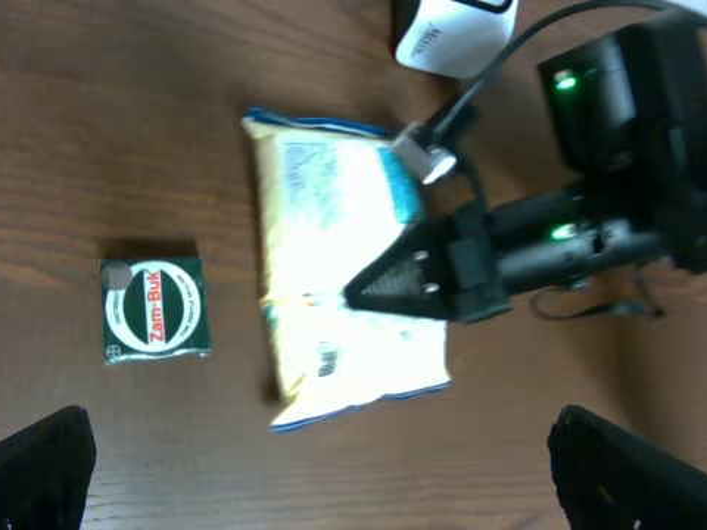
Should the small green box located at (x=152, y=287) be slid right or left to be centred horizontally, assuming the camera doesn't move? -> Right
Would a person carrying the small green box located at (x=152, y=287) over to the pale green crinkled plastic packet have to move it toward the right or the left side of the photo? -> Right
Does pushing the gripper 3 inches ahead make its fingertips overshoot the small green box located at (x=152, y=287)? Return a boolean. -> False
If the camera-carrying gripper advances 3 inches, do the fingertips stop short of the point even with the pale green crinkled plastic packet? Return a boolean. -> True
